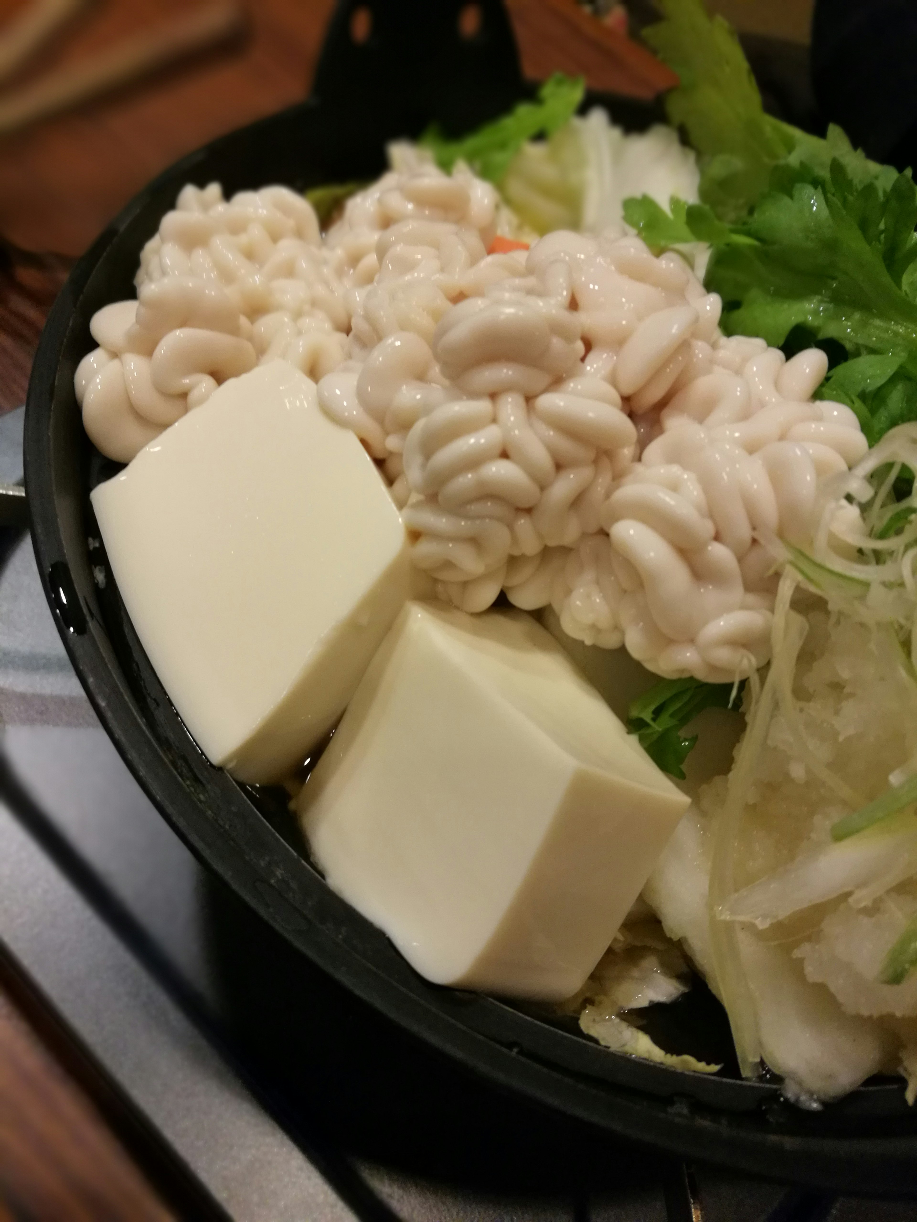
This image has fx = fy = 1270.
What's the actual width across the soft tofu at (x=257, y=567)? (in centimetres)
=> Best guess: 4.7 cm.
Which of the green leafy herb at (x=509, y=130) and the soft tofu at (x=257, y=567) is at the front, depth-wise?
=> The soft tofu is nearer the lens.
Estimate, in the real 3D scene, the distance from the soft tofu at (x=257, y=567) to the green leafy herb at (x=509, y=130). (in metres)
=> Roughly 0.165 m.
